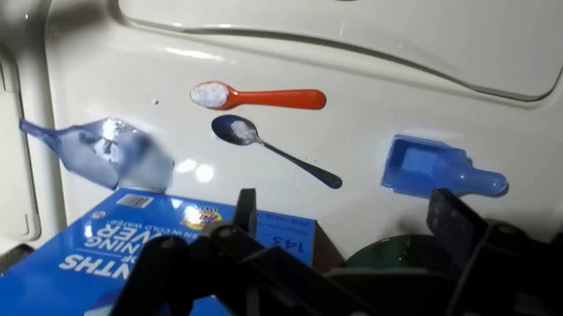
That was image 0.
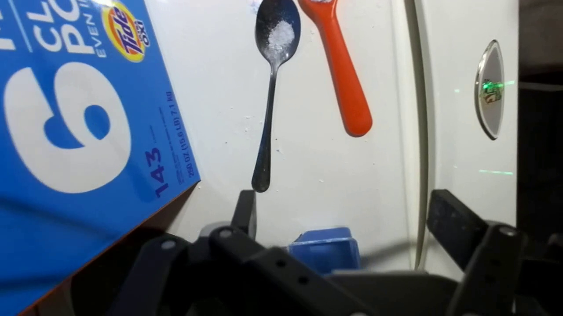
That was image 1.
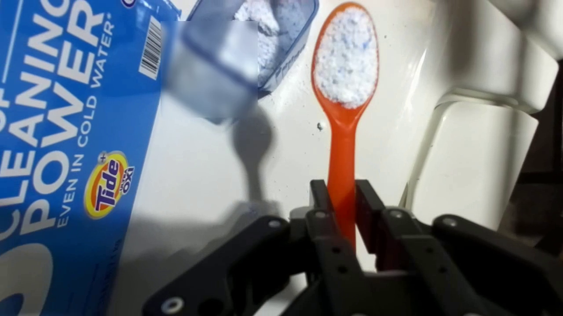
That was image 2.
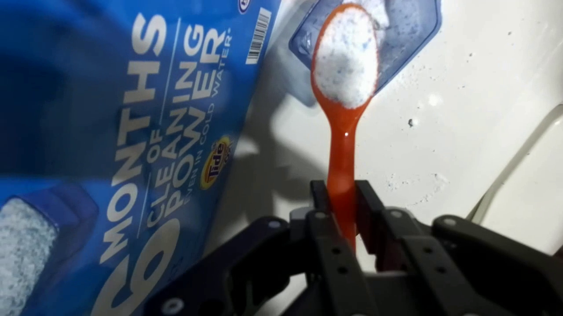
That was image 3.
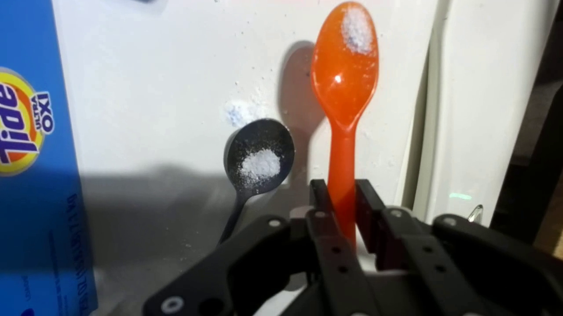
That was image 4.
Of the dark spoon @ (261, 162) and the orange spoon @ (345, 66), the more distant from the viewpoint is the dark spoon.
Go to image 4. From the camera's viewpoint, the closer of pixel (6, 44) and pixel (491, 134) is pixel (6, 44).
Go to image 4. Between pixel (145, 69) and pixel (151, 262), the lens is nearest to pixel (145, 69).
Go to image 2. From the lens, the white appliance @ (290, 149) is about 26.3 cm away.
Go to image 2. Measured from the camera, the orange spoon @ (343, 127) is 15.7 cm away.
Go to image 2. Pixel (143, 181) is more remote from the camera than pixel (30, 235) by 10.2 cm.
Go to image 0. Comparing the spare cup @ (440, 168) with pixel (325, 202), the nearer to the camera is the spare cup @ (440, 168).
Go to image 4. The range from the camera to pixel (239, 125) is 19.8 cm.
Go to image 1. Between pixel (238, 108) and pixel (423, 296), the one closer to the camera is pixel (423, 296).
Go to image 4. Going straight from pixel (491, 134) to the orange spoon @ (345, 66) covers 16.8 cm.
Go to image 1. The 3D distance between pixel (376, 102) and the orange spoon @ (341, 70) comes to 4.3 cm.
